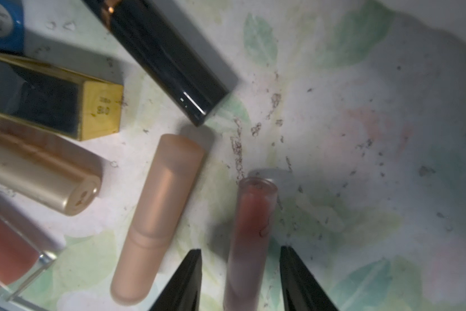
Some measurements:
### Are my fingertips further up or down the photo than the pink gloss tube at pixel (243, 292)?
up

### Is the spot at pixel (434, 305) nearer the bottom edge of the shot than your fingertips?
yes

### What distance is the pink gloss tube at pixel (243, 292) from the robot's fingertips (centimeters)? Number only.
1.4

